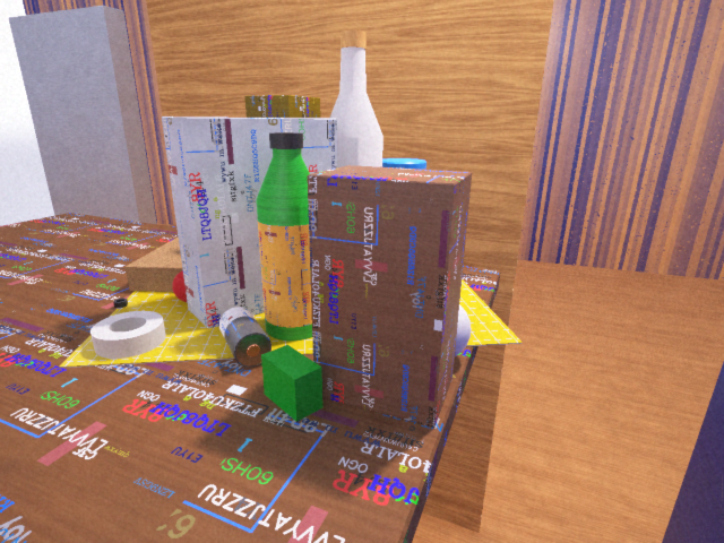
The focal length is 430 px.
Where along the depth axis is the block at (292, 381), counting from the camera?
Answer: 301 mm from the camera.
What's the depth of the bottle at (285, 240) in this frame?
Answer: Roughly 384 mm from the viewpoint.
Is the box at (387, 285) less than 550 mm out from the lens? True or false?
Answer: True.
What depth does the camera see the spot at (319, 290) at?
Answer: Estimated at 305 mm.
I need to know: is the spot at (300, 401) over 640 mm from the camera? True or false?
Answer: False.
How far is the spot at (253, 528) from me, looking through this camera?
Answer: It's about 229 mm away.
